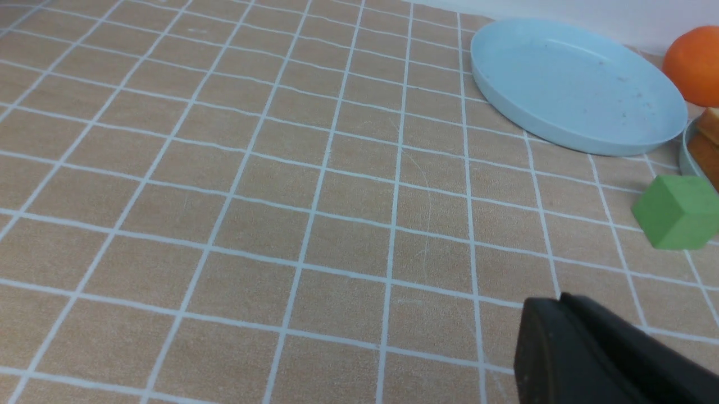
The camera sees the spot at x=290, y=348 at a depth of 9 in.
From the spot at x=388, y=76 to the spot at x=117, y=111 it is 8 in.
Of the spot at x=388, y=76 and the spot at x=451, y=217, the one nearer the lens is the spot at x=451, y=217.
